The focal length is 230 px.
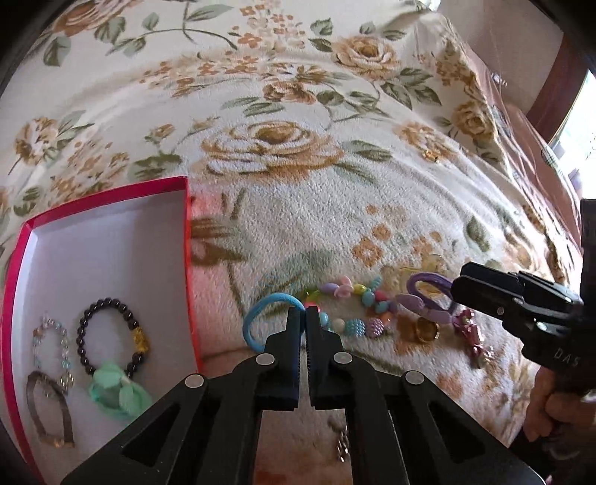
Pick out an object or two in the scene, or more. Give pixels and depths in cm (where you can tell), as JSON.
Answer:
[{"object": "blue hair tie", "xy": [261, 321]}, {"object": "red box", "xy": [184, 260], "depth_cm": 12.8}]

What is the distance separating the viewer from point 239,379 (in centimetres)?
6.8

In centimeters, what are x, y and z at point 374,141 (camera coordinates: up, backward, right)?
(15.2, -26.7, 9.6)

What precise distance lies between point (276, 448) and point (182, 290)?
120 millimetres

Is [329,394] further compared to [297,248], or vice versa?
[297,248]

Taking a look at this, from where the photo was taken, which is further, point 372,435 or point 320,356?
point 320,356

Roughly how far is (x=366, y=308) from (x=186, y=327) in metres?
0.124

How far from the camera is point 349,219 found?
0.629 ft

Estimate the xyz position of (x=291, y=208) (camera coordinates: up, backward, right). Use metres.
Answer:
(0.039, -0.187, -0.009)

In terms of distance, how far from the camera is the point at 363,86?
366mm

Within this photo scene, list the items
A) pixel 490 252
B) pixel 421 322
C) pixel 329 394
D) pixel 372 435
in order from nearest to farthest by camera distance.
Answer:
pixel 372 435, pixel 329 394, pixel 421 322, pixel 490 252

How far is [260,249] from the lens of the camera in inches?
6.61

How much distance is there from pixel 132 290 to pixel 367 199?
214mm

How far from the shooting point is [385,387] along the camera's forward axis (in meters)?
0.068

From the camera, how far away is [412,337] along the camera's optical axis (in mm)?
151

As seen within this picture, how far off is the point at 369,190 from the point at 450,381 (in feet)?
0.613

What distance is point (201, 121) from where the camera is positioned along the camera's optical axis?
0.743 ft

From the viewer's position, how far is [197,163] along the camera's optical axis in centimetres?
19.4
